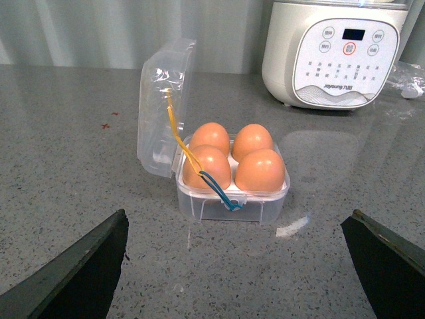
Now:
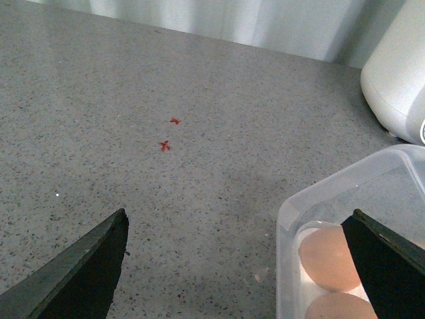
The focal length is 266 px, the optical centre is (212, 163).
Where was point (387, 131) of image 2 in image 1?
[283, 103]
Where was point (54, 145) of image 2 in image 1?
[20, 133]
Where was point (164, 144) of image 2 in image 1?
[105, 125]
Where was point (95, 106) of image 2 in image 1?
[54, 112]
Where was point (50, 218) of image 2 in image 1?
[16, 165]
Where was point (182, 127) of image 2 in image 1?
[120, 116]
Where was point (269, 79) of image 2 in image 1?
[195, 86]
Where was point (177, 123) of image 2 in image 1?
[117, 114]
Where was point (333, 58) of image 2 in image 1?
[249, 71]
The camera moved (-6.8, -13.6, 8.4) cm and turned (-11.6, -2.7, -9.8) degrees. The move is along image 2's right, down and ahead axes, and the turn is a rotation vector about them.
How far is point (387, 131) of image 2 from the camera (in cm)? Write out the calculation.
Match in image 1: (283, 103)
Lens distortion: small
Corrected for the turn = (283, 103) rotated by (11.6, 2.7, 9.8) degrees = (317, 57)
Parallax in y = 57 - 131 = -74 px
Pixels from centre = 57 - 163 = -106 px
Depth = (focal length × move down - pixels from centre × move ahead) / parallax = (266 × (-13.6) - (-106) × 8.4) / (-74) = (-3617.6 - (-890.4)) / (-74) = -2727.2 / (-74) = 36.9 cm
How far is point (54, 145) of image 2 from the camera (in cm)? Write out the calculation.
Match in image 1: (20, 133)
Lens distortion: small
Corrected for the turn = (20, 133) rotated by (11.6, 2.7, 9.8) degrees = (41, 46)
Parallax in y = 46 - 145 = -99 px
Pixels from centre = 46 - 163 = -117 px
Depth = (focal length × move down - pixels from centre × move ahead) / parallax = (266 × (-13.6) - (-117) × 8.4) / (-99) = (-3617.6 - (-982.8)) / (-99) = -2634.8 / (-99) = 26.6 cm
